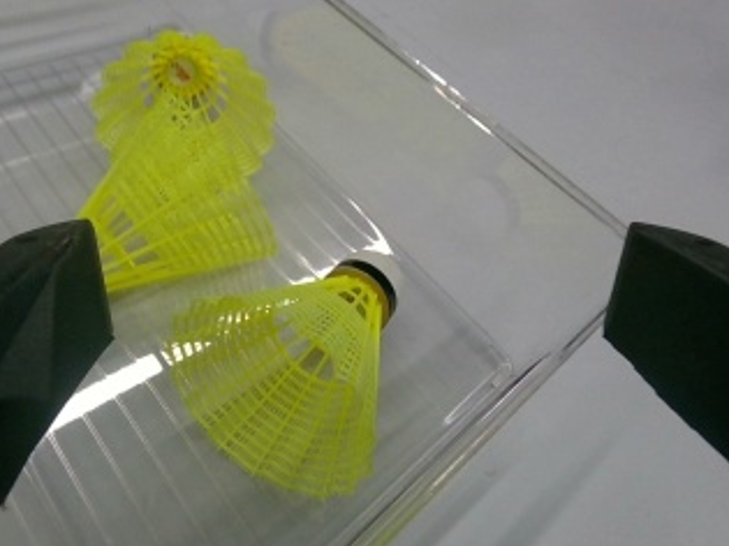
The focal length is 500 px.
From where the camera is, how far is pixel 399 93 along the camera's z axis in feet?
1.48

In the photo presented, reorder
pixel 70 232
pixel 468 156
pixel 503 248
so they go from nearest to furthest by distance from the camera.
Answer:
pixel 70 232, pixel 503 248, pixel 468 156

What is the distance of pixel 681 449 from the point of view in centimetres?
29.4

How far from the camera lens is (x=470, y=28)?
0.53m

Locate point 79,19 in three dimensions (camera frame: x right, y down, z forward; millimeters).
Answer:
(-218, -194, 368)

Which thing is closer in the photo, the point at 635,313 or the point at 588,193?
the point at 635,313

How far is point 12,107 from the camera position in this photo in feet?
0.99

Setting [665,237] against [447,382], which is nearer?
[665,237]

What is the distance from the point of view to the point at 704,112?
1.667 ft

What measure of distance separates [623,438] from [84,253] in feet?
1.00

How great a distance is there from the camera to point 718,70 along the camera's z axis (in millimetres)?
562

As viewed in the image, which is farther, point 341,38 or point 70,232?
point 341,38

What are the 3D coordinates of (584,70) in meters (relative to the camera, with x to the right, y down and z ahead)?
(0.221, -0.204, 0.517)

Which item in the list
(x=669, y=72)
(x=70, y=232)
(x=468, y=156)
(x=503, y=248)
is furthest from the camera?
(x=669, y=72)

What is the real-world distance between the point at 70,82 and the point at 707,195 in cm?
49.9

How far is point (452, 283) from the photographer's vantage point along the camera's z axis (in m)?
0.35

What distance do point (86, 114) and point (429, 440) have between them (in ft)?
0.97

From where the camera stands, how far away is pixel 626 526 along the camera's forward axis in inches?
10.39

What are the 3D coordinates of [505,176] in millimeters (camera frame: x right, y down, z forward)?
(114, -78, 416)

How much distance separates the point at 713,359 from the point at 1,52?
1.376 feet

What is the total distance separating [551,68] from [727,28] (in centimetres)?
28.3

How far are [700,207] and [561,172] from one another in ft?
0.37

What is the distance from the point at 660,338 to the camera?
0.08 metres
